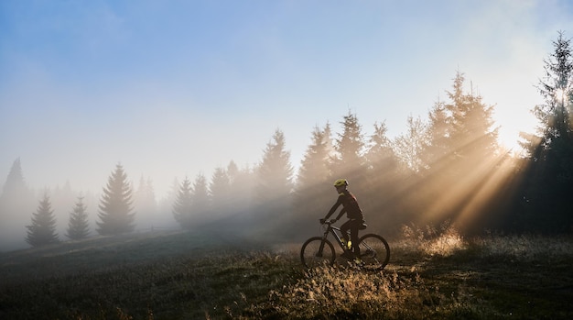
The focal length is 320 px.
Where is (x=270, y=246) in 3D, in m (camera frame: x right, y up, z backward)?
(-1.36, -7.28, -27.14)

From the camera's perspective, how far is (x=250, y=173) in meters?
77.1

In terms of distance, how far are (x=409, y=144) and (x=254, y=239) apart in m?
21.3

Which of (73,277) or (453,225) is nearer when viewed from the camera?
(73,277)

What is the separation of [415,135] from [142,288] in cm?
3319

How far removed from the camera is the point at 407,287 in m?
7.41

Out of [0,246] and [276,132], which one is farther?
[0,246]

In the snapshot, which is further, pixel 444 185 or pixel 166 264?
pixel 444 185

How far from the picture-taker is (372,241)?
10305 mm

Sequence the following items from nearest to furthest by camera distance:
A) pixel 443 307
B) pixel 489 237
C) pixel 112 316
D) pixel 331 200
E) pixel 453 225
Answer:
pixel 443 307 → pixel 112 316 → pixel 489 237 → pixel 453 225 → pixel 331 200

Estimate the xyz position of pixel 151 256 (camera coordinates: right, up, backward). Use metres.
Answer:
(-13.87, -9.88, -32.97)

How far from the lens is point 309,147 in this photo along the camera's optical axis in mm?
43031

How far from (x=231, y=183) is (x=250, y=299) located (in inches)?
2832

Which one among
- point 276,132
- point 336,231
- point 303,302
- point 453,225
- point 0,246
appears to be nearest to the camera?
point 303,302

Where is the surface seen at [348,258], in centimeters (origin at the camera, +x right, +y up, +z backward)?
(190, -301, -987)

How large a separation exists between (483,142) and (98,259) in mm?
38464

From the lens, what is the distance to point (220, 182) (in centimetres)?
7106

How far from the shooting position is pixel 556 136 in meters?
19.7

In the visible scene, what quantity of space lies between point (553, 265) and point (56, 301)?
16300 millimetres

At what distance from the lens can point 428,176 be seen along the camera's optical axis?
88.0 ft

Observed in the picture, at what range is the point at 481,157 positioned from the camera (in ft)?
85.0

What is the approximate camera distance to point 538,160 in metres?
20.7

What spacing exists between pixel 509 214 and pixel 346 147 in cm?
1693
